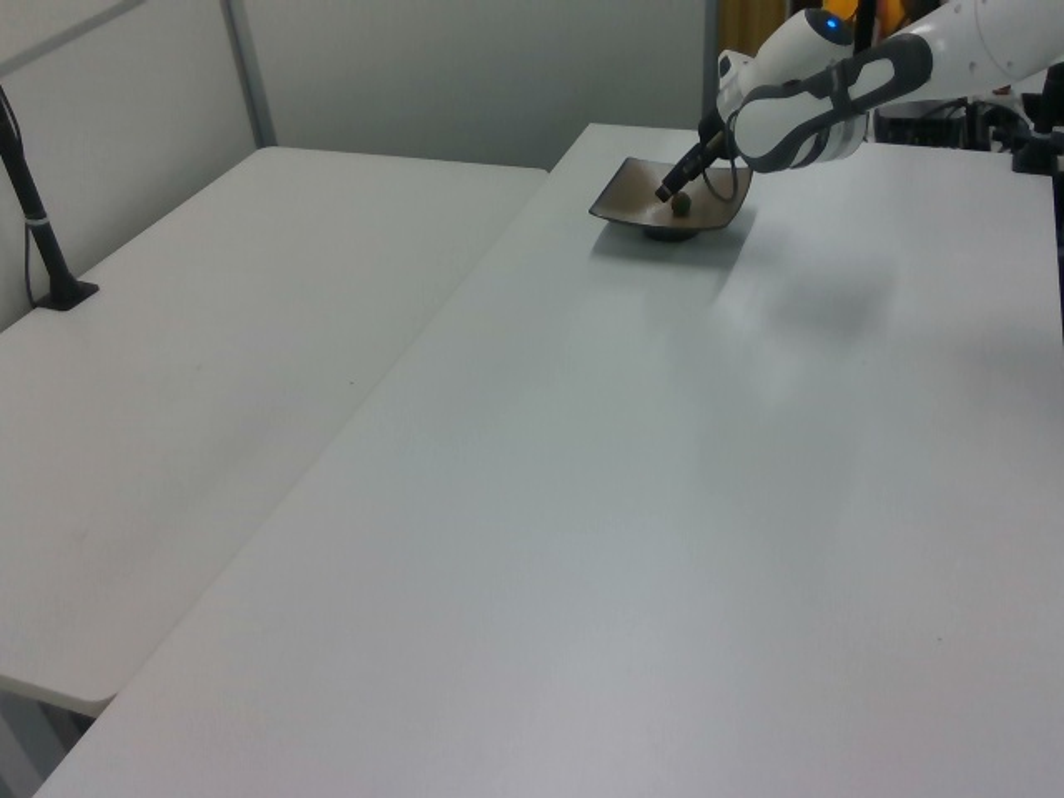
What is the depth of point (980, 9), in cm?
103.4
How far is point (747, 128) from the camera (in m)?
1.214
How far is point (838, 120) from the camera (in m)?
1.142
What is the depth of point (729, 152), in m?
1.398
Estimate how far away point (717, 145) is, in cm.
139.3
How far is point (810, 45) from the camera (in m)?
1.227
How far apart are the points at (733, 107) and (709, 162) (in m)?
0.114
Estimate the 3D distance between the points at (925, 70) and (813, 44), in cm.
19.0
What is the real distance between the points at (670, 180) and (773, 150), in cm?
26.9
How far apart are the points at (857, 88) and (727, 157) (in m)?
0.307
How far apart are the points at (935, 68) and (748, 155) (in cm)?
23.4
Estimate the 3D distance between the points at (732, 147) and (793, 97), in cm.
22.0
